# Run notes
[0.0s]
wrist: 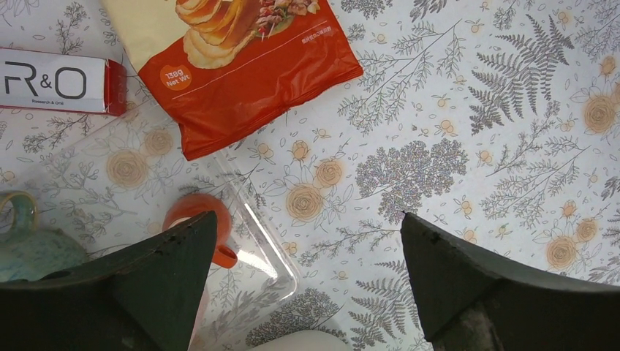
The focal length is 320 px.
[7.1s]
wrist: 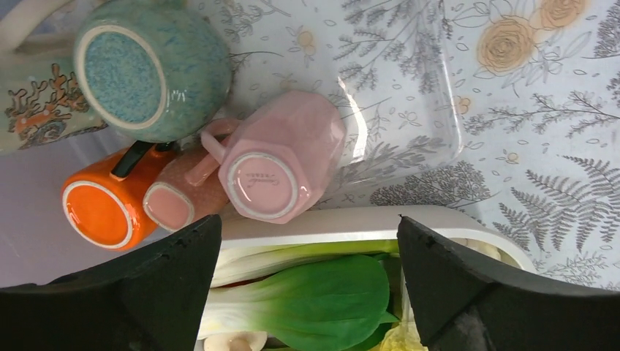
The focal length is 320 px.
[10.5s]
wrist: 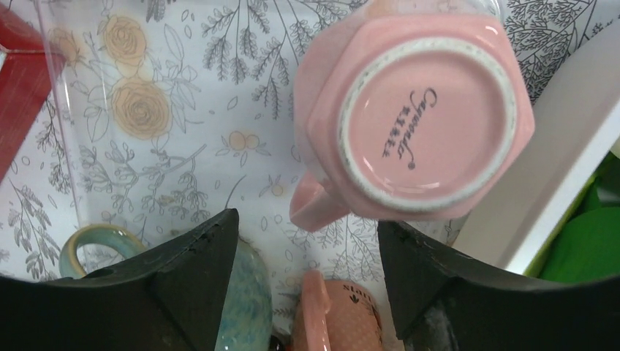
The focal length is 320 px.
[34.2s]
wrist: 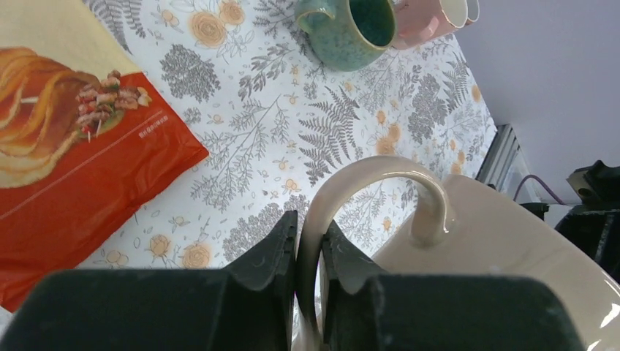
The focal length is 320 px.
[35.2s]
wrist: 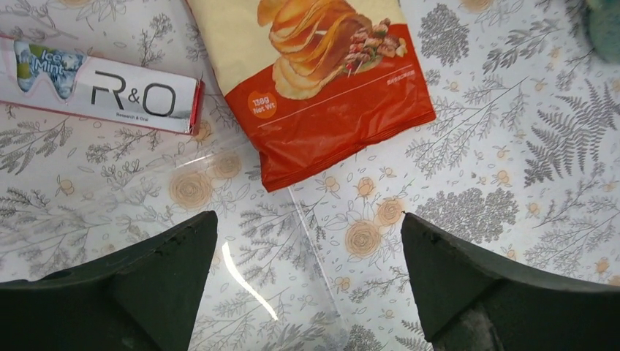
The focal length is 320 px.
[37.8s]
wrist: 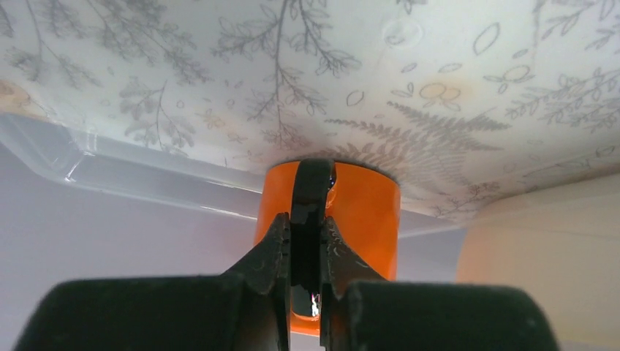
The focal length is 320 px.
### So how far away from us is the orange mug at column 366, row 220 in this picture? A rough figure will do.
16 centimetres from the camera.

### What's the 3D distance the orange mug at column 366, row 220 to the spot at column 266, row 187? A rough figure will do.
The distance is about 6 centimetres.

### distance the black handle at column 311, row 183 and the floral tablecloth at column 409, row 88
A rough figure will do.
It comes to 5 centimetres.

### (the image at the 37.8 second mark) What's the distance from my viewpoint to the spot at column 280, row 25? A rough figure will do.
The spot at column 280, row 25 sits about 9 centimetres away.

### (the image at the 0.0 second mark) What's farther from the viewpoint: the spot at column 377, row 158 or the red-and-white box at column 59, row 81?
The spot at column 377, row 158 lies farther out.

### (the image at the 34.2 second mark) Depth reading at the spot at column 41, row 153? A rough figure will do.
Around 24 centimetres.

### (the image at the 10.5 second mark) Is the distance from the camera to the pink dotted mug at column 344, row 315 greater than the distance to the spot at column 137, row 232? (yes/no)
no

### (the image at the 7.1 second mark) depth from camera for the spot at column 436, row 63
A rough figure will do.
It's about 25 centimetres away.

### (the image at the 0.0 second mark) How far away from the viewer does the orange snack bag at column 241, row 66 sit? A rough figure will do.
Depth: 29 centimetres.

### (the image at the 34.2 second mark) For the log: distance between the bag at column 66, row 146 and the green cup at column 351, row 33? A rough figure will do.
It comes to 31 centimetres.

